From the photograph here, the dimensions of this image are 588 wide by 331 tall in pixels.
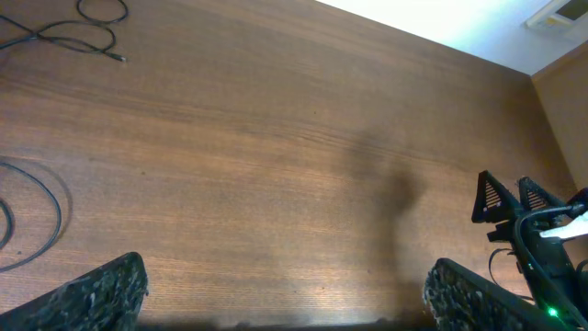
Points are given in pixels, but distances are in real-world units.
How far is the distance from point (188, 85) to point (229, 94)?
0.07m

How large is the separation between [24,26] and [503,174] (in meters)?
1.03

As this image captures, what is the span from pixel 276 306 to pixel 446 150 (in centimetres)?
53.6

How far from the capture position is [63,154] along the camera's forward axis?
0.41 meters

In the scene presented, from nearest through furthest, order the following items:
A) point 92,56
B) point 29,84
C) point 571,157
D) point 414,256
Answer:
point 29,84 → point 92,56 → point 414,256 → point 571,157

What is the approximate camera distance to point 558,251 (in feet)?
1.28

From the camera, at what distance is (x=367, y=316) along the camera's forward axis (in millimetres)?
486

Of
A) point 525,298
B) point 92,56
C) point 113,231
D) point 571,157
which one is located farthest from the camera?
point 571,157

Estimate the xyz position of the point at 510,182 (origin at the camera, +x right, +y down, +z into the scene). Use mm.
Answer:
(550, 42, 754)

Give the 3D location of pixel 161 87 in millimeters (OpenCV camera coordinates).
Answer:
(-228, -134, 508)

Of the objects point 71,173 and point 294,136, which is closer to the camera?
point 71,173

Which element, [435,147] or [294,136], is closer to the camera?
[294,136]

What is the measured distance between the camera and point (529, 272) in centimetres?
39.3

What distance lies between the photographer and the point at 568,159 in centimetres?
87.2

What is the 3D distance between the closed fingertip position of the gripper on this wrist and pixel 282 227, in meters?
0.40

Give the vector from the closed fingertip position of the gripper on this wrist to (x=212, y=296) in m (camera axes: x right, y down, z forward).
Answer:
(-0.114, 0.149, 0.321)

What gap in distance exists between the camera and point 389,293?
0.52m

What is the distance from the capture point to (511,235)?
0.41m

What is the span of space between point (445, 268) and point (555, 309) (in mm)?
416

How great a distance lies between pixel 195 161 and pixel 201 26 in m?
0.29

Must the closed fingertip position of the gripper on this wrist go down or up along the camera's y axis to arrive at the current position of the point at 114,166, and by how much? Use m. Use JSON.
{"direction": "up", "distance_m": 0.032}

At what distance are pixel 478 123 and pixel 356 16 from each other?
0.44m

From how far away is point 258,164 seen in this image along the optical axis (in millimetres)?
519

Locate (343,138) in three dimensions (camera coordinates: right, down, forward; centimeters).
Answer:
(9.9, -5.6, 60.9)

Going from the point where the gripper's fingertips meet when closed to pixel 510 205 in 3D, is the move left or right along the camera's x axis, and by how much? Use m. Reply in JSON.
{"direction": "right", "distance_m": 0.294}

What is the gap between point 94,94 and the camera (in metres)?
0.46

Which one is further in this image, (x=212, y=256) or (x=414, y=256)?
(x=414, y=256)
